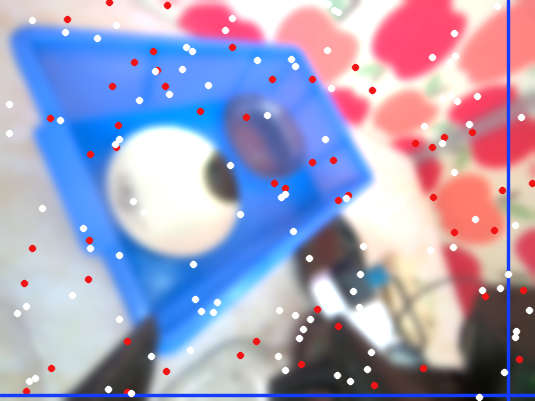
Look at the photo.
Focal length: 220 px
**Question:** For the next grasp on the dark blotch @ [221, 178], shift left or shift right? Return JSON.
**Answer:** {"result": "left"}

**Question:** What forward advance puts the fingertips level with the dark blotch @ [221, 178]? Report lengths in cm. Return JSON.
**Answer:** {"result_cm": 22.1}

